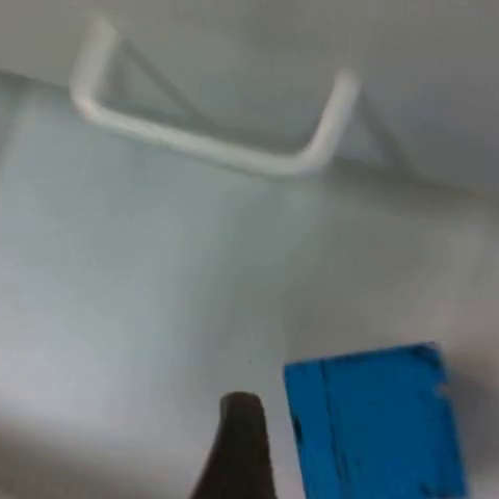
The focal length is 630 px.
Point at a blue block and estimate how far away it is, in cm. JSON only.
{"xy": [373, 415], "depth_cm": 21.1}
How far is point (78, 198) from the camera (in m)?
0.30
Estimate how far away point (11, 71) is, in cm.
23.3
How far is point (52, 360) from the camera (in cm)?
30.5
